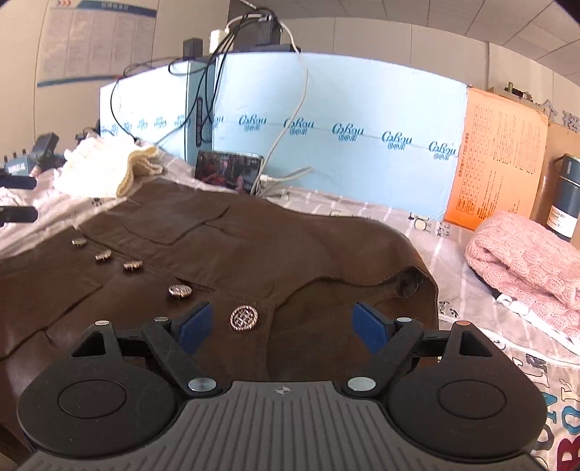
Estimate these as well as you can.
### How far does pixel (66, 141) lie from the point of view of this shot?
1521 mm

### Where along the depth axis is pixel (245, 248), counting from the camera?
277 mm

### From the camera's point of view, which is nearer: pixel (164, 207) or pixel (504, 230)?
pixel (504, 230)

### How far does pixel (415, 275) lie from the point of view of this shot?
226 mm

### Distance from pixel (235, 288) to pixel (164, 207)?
216 mm

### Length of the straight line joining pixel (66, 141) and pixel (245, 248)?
2208 mm

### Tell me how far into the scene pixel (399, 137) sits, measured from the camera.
408 mm

